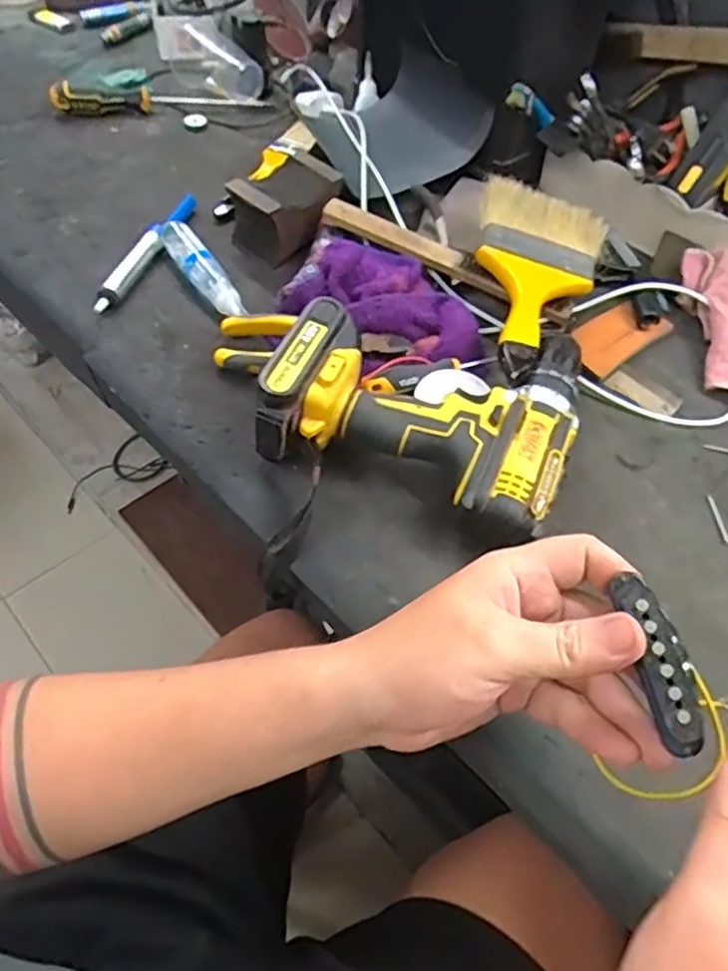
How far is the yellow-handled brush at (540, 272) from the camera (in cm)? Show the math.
Edge pixels: (536, 190), (536, 349)
True size parallel to the image plane: about 13.2 cm
Size in the image = 349 - 190 = 159 px
Focal length: about 650 px
Distance from the camera = focal length * true size / size in the image = 650 * 13.2 / 159 = 54.0 cm
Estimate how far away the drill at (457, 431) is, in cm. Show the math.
Edge pixels: (271, 356), (573, 442)
True size parallel to the image plane: about 22.4 cm
Size in the image = sqrt((573 - 271)^2 + (442 - 356)^2) = 314 px
Distance from the camera = focal length * true size / size in the image = 650 * 22.4 / 314 = 46.4 cm
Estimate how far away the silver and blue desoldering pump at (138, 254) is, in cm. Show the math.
Edge pixels: (192, 195), (95, 312)
True size parallel to the image plane: about 14.2 cm
Size in the image = sqrt((192 - 95)^2 + (312 - 195)^2) = 152 px
Distance from the camera = focal length * true size / size in the image = 650 * 14.2 / 152 = 60.7 cm
